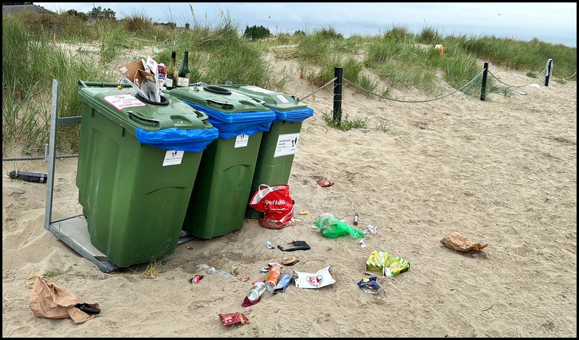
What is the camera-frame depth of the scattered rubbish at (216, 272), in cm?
367.8
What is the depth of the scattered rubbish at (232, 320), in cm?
295.3
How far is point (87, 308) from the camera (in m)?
2.939
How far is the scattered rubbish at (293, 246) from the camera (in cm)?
420.7
